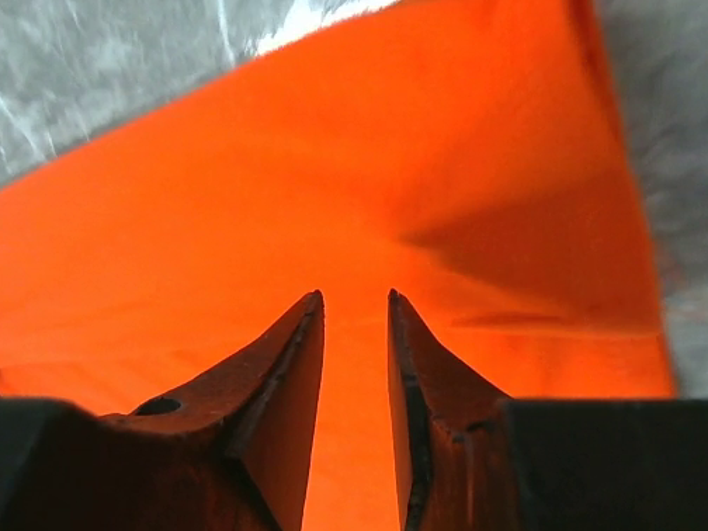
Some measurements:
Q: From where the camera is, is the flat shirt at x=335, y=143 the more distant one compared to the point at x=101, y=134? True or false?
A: false
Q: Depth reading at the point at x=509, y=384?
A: 0.181 metres
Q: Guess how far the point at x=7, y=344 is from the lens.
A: 0.311 metres
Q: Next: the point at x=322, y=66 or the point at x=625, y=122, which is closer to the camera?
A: the point at x=625, y=122
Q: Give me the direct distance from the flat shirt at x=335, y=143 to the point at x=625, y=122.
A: 0.078 metres
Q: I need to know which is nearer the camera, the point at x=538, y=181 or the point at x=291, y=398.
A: the point at x=291, y=398
